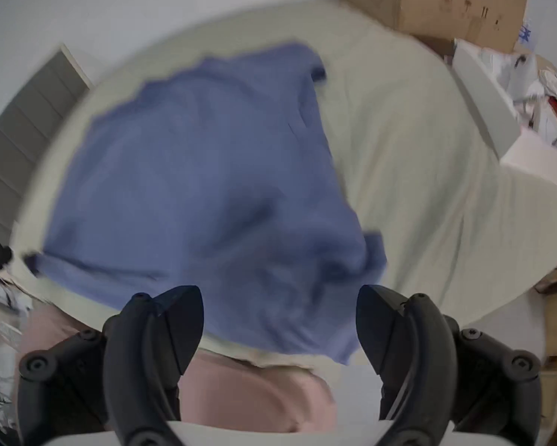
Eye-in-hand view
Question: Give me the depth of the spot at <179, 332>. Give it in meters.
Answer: 0.08m.

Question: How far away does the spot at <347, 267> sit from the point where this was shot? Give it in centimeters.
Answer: 18cm.

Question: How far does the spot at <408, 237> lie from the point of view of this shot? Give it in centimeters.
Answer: 18cm.

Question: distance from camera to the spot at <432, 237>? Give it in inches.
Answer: 7in.

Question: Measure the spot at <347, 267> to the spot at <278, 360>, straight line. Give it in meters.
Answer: 0.11m.

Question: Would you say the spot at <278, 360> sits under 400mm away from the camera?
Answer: Yes.

